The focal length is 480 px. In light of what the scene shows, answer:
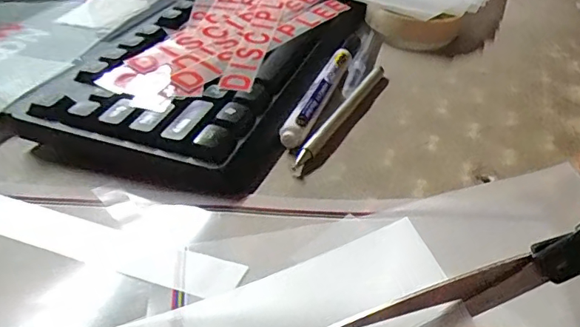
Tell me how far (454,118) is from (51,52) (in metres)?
0.290

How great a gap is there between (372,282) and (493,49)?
10.77 inches

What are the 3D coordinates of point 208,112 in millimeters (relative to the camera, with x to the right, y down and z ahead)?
(-45, -29, 285)

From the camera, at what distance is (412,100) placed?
1.106ft

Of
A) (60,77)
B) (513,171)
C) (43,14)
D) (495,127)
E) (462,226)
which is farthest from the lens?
(43,14)

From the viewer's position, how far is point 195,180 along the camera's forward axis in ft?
0.882

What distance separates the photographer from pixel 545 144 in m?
0.284

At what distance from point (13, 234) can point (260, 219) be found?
117mm

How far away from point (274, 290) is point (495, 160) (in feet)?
0.513

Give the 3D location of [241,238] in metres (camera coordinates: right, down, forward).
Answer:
(-0.022, 0.036, 0.240)

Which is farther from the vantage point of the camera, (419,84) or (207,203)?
(419,84)

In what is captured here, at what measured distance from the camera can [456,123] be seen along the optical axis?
1.022 ft

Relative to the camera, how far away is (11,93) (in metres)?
0.328

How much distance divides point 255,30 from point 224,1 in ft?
0.174

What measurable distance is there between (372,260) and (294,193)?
0.075 meters

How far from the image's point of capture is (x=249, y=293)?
20.6 centimetres

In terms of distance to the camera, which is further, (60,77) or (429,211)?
(60,77)

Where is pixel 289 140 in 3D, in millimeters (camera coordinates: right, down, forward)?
(1, -14, 291)

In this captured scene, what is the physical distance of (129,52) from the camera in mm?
332

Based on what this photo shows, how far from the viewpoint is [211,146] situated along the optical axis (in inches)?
10.64

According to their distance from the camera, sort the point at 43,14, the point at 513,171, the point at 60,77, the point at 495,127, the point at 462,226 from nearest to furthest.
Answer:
the point at 462,226, the point at 513,171, the point at 495,127, the point at 60,77, the point at 43,14

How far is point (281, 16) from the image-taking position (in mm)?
383

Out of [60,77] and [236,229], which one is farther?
[60,77]
